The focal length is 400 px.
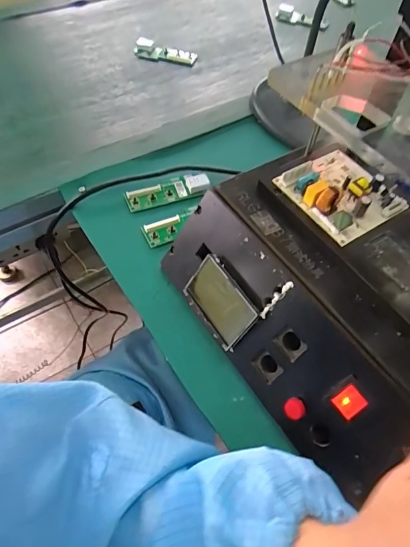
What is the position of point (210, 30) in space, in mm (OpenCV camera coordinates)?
(10, -445, 724)

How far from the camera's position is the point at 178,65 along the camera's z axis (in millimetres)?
633

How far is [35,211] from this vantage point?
0.457 m

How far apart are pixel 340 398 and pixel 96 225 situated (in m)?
0.303

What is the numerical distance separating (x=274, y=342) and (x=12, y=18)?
0.757 metres

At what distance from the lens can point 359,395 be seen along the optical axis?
0.918 ft

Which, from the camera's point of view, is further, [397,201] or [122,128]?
[122,128]

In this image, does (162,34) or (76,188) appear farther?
(162,34)

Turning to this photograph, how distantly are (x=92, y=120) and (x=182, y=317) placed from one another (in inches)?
13.26

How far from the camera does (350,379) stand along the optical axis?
0.282 metres

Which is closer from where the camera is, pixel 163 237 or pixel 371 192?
pixel 371 192

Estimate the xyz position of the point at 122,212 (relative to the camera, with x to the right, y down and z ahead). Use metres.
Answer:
(-0.094, -0.070, 0.451)

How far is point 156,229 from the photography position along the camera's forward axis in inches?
17.13

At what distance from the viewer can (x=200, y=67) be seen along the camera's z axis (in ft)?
2.081

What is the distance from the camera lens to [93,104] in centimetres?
57.0

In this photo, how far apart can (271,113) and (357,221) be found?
1.014 feet

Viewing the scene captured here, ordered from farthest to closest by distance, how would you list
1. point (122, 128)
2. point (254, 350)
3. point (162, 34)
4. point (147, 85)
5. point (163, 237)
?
point (162, 34) > point (147, 85) > point (122, 128) > point (163, 237) > point (254, 350)

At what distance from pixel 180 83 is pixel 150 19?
0.810 feet

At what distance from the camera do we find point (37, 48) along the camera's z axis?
70.2 cm

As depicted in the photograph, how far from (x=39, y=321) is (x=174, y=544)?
1061 millimetres

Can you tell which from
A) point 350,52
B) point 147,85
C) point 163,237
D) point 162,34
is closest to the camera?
point 350,52

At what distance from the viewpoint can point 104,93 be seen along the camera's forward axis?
0.579m

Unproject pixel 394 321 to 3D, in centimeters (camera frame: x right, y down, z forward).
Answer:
(13.9, 3.5, 28.8)
